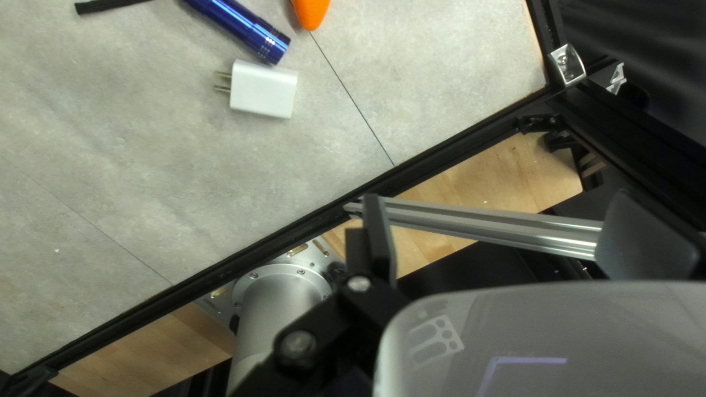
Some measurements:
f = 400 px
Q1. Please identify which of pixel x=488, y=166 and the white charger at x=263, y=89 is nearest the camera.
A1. The white charger at x=263, y=89.

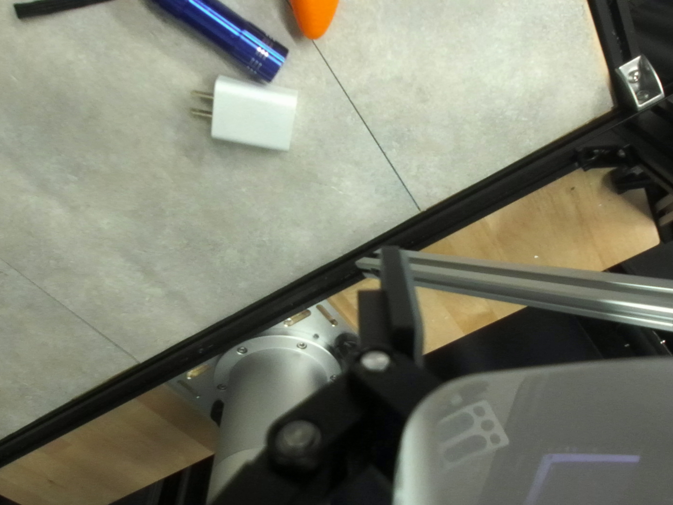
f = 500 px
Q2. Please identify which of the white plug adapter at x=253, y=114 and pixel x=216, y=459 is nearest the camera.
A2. The white plug adapter at x=253, y=114.

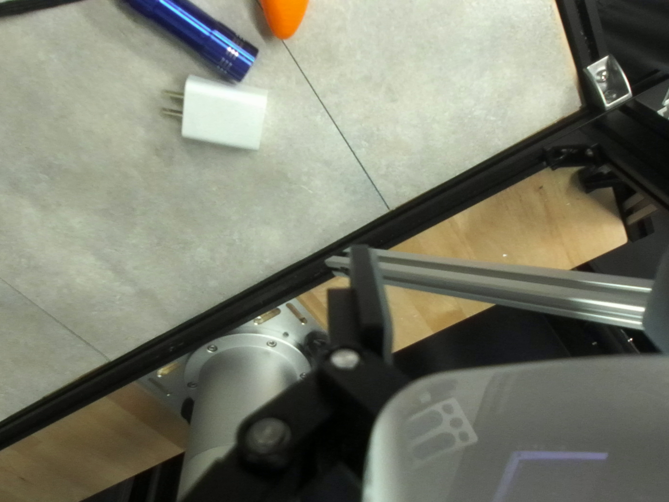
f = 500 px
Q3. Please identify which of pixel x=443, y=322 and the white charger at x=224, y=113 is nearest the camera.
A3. The white charger at x=224, y=113.

